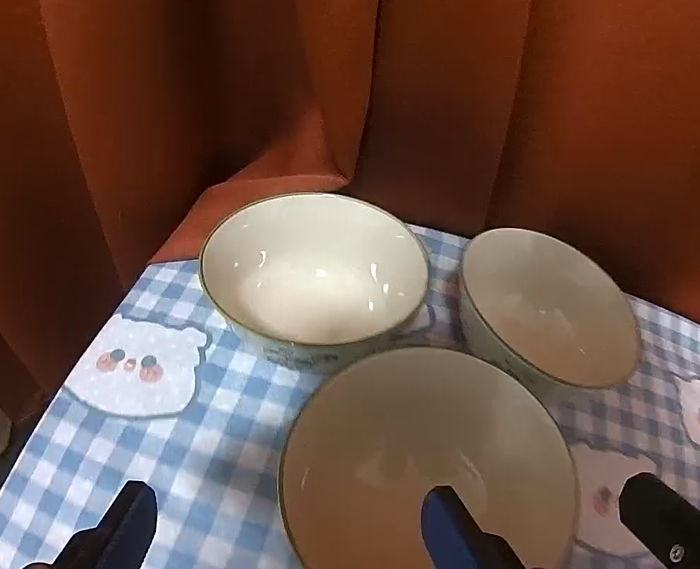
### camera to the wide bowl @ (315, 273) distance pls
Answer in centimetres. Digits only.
28.7

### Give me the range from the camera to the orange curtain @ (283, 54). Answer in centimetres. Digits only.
33.3

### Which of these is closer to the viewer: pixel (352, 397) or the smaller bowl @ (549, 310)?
pixel (352, 397)

